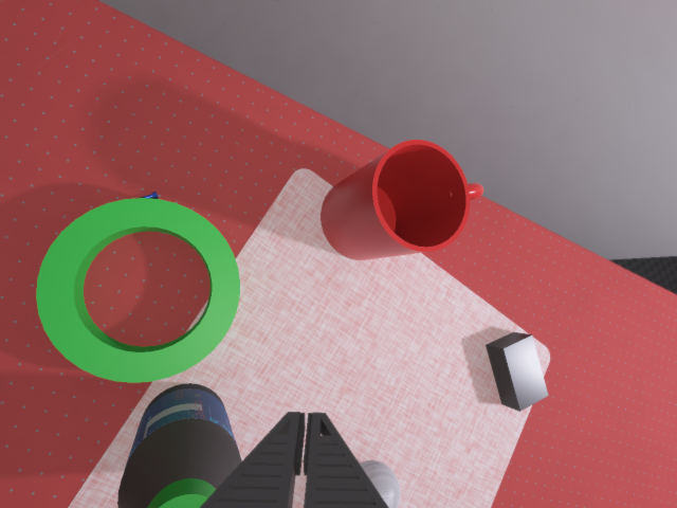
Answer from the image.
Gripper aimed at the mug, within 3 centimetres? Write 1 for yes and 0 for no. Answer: 0
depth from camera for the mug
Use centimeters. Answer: About 31.1 centimetres.
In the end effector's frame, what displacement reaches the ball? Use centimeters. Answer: 3.9 centimetres right, 16.7 centimetres down and 9.0 centimetres forward in the hand's frame.
